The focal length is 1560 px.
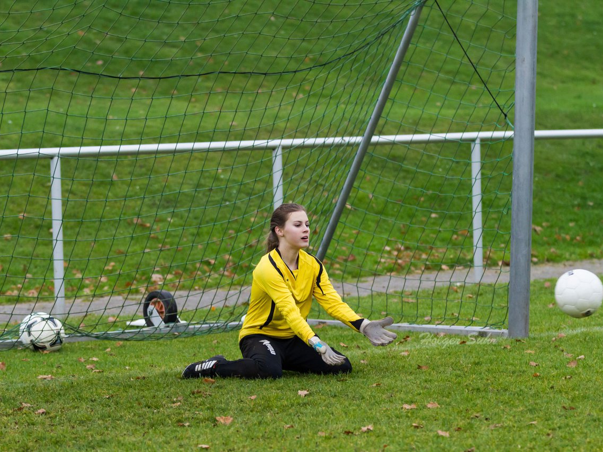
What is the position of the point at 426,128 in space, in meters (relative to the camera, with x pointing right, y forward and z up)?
(2.31, 28.80, 1.80)

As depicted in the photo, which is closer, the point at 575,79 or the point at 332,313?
the point at 332,313

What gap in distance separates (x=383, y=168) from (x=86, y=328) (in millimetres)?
11252

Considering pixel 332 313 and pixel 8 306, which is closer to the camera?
pixel 332 313

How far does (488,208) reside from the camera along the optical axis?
24.2 meters

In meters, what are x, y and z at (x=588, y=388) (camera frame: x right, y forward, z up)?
(1.54, 8.34, -0.87)

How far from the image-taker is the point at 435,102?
107 ft

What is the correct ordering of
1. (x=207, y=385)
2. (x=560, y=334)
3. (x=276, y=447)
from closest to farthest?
1. (x=276, y=447)
2. (x=207, y=385)
3. (x=560, y=334)

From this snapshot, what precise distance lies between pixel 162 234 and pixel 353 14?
311 inches

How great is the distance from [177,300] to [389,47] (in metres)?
4.23

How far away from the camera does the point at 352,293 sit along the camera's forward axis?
56.9 feet

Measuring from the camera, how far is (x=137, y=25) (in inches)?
1353

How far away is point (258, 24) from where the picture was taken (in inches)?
1215

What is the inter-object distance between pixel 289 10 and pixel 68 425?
9916mm

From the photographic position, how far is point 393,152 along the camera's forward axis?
27.2m

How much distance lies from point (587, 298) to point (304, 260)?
1.91 meters

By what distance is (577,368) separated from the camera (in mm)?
9194

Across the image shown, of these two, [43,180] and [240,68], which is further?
[240,68]

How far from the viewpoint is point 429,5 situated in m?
12.5

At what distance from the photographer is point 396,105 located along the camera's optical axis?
1187 inches

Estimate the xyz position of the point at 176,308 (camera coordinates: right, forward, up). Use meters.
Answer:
(-1.10, 13.69, -0.72)

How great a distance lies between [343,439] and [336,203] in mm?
6323

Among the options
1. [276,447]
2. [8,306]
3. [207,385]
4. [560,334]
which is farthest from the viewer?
[8,306]
